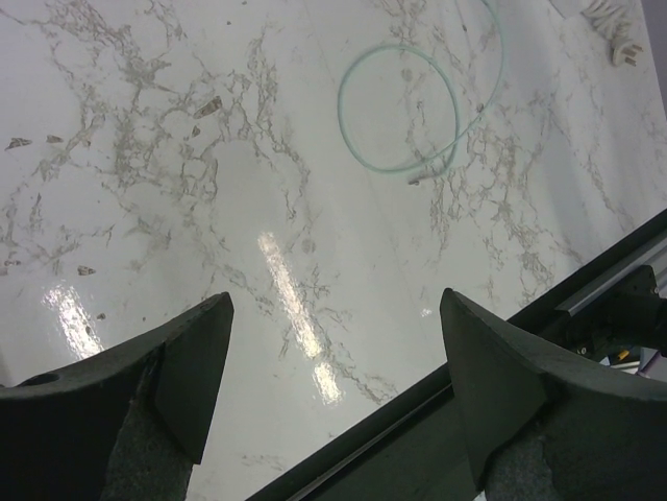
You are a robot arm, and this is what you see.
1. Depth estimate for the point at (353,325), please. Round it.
It's about 0.37m away.
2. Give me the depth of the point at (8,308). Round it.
The depth is 0.26m.
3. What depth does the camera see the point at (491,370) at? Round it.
Its depth is about 0.10m.
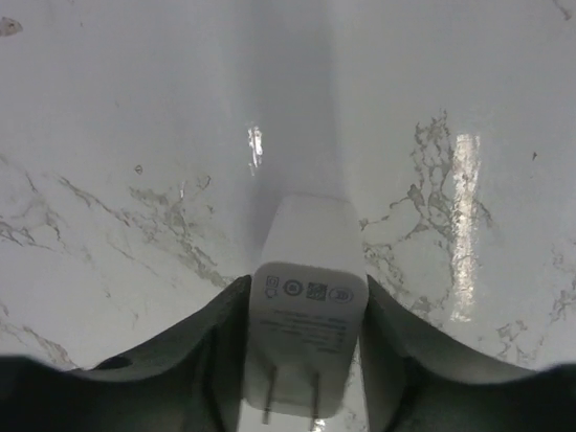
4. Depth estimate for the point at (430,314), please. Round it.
It's about 0.17m away.
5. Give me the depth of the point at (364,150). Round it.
The depth is 0.15m.
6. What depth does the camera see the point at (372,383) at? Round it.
Its depth is about 0.11m.
